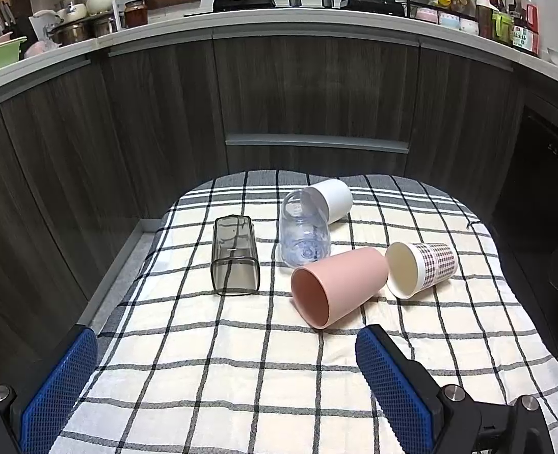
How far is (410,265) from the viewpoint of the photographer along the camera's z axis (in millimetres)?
355

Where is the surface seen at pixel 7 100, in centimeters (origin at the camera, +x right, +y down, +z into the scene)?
(-56.8, -28.8, 44.5)

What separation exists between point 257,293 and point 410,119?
754mm

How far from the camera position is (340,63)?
0.773m

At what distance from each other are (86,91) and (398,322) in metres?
0.951

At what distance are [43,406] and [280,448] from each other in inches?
9.57

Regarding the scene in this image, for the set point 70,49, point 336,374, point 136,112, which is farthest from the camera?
point 136,112

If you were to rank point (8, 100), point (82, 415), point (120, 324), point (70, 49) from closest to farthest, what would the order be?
point (82, 415), point (120, 324), point (8, 100), point (70, 49)

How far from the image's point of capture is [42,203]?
1.974 ft

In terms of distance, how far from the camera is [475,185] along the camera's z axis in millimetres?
948

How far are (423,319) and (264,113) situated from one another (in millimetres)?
726

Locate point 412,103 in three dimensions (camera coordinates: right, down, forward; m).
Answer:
(0.408, -0.360, 0.822)

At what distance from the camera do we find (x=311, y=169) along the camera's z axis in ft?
3.220

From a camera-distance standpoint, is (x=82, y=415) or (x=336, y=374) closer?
(x=82, y=415)

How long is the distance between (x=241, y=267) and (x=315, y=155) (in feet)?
2.047

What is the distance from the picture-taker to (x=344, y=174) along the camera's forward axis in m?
0.983

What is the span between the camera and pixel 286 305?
0.373 meters

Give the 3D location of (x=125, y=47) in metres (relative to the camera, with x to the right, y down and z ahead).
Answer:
(-0.437, -0.551, 0.748)

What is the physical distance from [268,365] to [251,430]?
7.5 centimetres

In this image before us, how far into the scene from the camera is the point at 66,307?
70.0cm

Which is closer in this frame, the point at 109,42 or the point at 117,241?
the point at 109,42

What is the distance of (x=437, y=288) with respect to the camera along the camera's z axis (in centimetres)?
38.9
